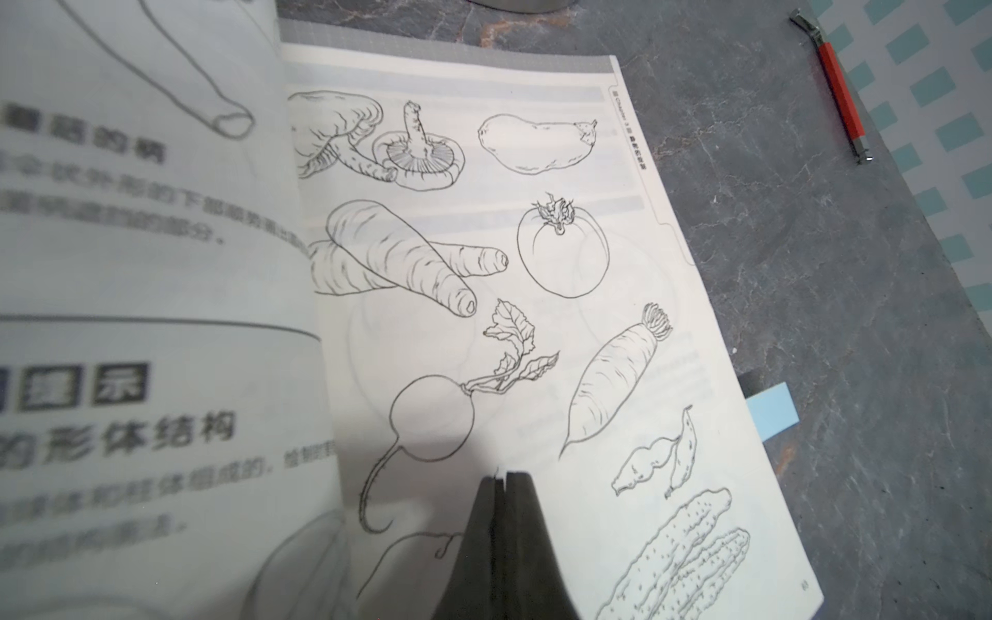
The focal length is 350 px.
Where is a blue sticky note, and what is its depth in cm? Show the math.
Location: (773, 407)
Edges: (765, 391), (782, 430)
Span in the image = √((782 − 765)² + (430 − 391)²) = 43 px
Actual span ≈ 2.0 cm
Depth = focal length × actual span ÷ span in the image = 350 × 2.0 ÷ 43 = 16.3 cm
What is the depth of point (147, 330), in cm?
5.5
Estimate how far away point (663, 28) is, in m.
0.268
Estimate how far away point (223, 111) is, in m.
0.075
